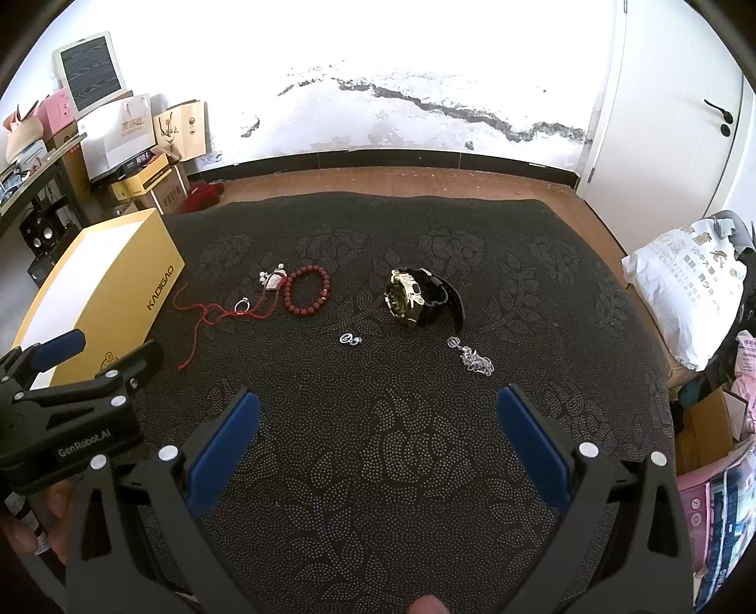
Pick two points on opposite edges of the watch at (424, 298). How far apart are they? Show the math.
Physical span: about 8.0 cm
Edge pixels: (385, 293), (462, 303)
Span in the image = sqrt((462 - 385)^2 + (303 - 293)^2) = 78 px
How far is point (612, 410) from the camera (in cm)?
22.0
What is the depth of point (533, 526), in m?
0.163
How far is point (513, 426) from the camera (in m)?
0.091
